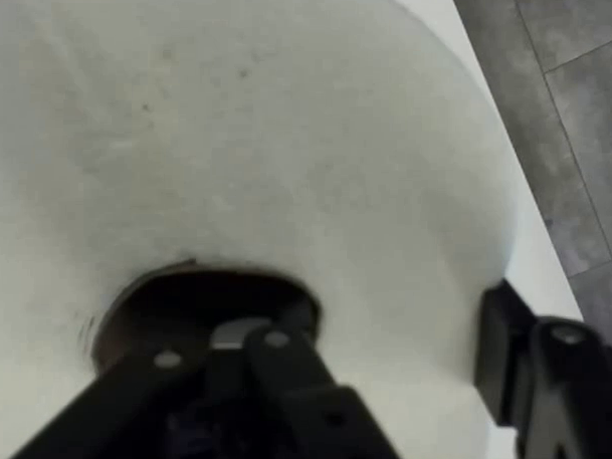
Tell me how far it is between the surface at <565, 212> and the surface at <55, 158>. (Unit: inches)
65.1 in
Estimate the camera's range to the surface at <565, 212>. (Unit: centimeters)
167.1 cm
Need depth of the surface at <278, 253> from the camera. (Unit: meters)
0.146 m
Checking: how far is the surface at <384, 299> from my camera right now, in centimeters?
15.1 cm
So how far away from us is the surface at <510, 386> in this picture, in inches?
5.6 in
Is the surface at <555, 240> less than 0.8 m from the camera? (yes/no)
no
